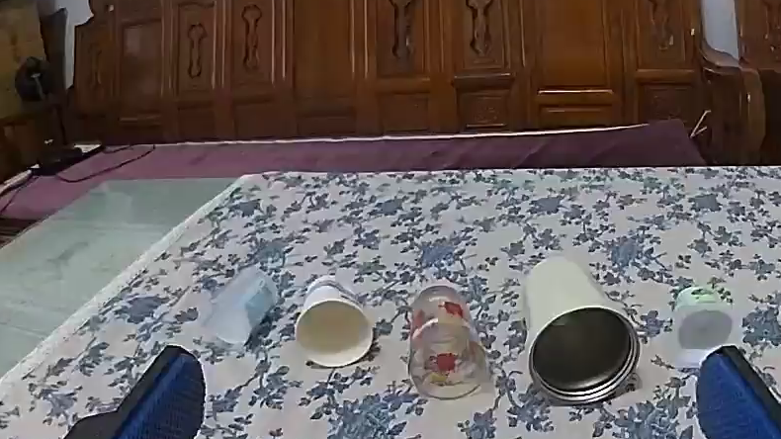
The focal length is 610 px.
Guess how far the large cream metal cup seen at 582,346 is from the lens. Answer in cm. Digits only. 49.1
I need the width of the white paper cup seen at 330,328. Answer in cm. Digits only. 7.1
